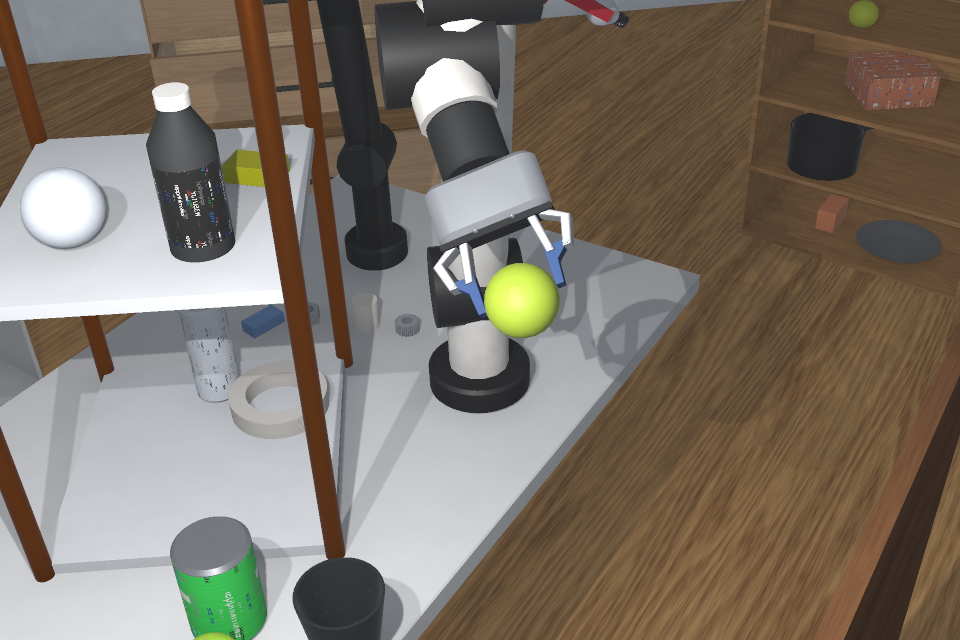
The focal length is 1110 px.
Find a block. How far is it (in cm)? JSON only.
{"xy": [262, 321], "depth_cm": 146.1}
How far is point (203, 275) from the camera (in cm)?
97.7
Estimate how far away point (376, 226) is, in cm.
155.7
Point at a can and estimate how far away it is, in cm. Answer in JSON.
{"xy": [219, 578], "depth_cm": 100.0}
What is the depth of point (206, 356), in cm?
128.7
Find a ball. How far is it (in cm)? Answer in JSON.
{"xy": [62, 207], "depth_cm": 97.3}
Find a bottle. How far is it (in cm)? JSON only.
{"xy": [188, 178], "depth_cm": 94.6}
